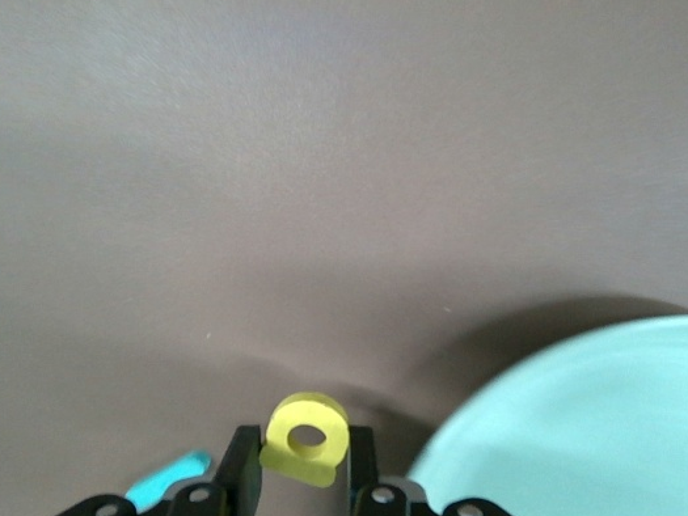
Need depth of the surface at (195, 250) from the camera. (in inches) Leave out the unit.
7
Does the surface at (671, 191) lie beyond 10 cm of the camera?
Yep.
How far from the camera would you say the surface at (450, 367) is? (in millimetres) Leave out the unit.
182
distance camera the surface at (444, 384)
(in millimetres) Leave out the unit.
182
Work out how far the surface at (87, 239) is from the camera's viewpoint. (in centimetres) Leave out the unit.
18
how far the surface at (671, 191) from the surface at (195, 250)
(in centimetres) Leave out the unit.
17
